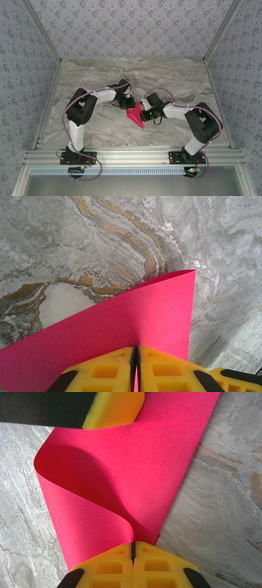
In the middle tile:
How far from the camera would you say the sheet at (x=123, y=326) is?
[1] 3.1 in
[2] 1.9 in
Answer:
[1] 3.1 in
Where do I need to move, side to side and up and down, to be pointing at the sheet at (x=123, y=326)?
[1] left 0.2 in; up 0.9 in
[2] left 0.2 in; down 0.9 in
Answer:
[1] left 0.2 in; up 0.9 in
